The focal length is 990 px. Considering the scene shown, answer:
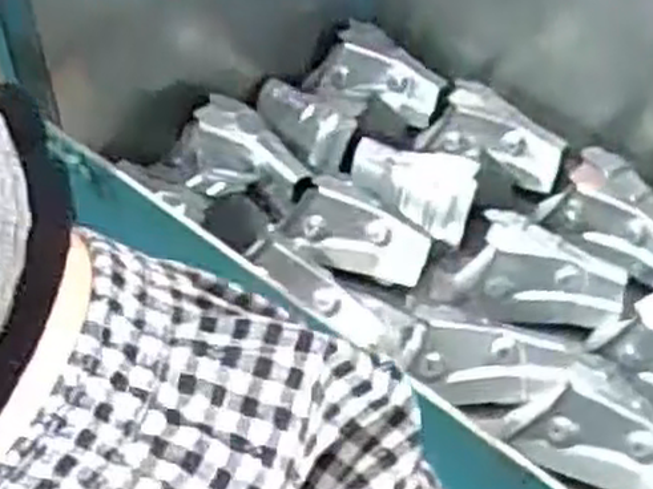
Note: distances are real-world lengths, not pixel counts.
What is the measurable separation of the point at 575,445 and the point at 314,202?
1.596ft

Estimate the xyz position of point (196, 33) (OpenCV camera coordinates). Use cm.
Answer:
(-17.1, -27.8, 135.1)

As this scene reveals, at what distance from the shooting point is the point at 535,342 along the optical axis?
1185 millimetres

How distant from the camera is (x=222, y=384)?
25.6 cm

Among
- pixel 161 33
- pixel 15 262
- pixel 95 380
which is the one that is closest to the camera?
pixel 15 262

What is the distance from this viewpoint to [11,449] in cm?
22.2

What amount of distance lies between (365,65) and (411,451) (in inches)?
51.88

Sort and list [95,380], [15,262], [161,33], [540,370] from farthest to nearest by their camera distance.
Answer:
[161,33] → [540,370] → [95,380] → [15,262]

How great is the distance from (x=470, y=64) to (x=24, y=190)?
1.477 meters

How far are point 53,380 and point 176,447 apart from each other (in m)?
0.036

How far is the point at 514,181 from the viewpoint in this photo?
1423mm

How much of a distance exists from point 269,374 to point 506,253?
101.9 centimetres

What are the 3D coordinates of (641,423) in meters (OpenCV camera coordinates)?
(0.346, 0.196, 1.049)

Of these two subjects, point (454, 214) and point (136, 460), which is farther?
point (454, 214)

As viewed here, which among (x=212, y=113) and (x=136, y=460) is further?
(x=212, y=113)

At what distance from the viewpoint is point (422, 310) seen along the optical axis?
1189 millimetres

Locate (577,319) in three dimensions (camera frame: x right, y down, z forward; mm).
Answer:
(322, 96, 1237)

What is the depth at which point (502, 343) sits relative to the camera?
3.794 feet

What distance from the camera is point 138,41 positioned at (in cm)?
138.9

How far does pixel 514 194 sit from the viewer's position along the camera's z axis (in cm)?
142.4

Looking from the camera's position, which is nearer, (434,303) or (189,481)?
(189,481)

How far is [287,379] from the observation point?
0.261 meters
